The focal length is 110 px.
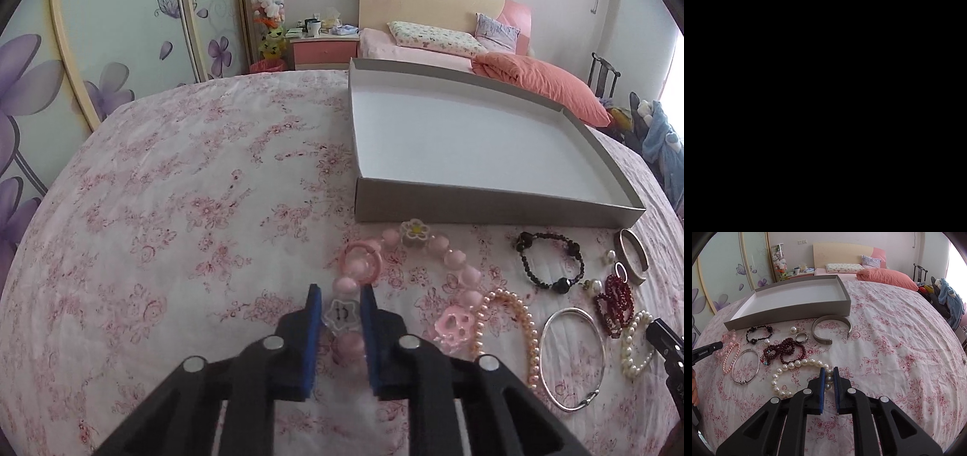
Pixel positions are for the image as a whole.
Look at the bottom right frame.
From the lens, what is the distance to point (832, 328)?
0.18m

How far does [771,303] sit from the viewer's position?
258 mm

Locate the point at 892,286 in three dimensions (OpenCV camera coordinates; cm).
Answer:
(27.1, -24.5, 34.6)

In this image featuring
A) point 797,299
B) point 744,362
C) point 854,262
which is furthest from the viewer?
point 854,262

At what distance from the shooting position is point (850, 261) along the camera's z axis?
1560 mm

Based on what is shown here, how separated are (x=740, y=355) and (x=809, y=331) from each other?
0.14m

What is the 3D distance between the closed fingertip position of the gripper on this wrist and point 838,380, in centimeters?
4.2

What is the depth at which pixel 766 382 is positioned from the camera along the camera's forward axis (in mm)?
118

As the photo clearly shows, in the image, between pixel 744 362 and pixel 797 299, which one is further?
pixel 797 299

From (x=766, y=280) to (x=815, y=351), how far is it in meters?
2.06

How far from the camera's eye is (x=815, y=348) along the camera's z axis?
15.2 cm

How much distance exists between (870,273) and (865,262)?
107.2 centimetres

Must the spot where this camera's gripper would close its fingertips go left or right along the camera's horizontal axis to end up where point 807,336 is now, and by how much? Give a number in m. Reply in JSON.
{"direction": "left", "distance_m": 0.035}

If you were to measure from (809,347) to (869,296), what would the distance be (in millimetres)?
216

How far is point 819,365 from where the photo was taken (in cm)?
13.1

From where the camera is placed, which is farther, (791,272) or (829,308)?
(791,272)

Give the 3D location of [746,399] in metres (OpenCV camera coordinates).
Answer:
(-0.115, 0.077, 0.099)

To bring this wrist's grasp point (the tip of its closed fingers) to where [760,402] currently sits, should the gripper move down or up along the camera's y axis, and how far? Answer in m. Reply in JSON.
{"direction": "down", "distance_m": 0.038}

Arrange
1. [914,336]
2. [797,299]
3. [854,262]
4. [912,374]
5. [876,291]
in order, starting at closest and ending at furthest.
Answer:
[912,374]
[914,336]
[797,299]
[876,291]
[854,262]

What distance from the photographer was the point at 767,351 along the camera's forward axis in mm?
135

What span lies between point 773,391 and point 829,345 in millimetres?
101

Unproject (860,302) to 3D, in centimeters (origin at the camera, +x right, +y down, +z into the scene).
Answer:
(7.4, -10.0, 23.5)

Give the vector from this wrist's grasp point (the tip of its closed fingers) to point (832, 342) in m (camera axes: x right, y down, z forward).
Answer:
(0.003, -0.039, 0.024)

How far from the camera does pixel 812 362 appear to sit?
13.4cm

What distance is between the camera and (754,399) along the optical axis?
10.1 cm

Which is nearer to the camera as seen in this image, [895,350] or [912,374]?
[912,374]

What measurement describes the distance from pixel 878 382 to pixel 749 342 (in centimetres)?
23.1
